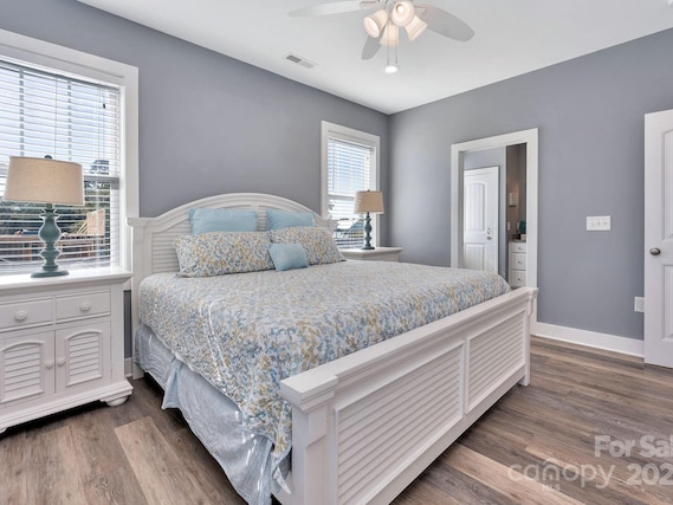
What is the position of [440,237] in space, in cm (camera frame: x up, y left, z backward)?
(19, -126, -433)

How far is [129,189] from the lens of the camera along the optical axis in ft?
8.57

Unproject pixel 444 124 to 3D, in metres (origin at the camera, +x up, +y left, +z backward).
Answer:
(1.50, -1.27, -4.20)

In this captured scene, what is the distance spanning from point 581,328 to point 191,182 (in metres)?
3.69

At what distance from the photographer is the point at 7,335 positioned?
6.09 ft

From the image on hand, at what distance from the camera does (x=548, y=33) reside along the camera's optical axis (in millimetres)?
2786

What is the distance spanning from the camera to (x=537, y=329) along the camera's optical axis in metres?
3.54

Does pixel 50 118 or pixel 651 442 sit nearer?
pixel 651 442

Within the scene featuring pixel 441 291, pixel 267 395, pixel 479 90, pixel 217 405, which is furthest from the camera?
pixel 479 90

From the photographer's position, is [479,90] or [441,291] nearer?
[441,291]

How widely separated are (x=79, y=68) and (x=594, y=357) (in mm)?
4403

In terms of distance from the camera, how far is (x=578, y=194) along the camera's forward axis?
10.7ft

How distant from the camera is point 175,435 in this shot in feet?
6.07

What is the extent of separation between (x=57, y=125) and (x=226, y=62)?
1426 mm

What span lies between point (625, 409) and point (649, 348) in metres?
1.04

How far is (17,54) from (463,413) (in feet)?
10.7

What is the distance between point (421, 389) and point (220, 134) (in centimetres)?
265

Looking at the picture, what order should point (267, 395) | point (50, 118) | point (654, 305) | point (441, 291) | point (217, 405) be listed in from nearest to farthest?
point (267, 395) → point (217, 405) → point (441, 291) → point (50, 118) → point (654, 305)

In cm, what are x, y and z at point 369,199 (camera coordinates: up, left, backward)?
(60, -38, -405)

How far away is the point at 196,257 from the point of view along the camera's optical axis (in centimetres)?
237

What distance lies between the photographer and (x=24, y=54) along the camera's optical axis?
2.20 m

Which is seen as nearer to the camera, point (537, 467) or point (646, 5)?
point (537, 467)

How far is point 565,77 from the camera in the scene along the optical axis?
328 centimetres
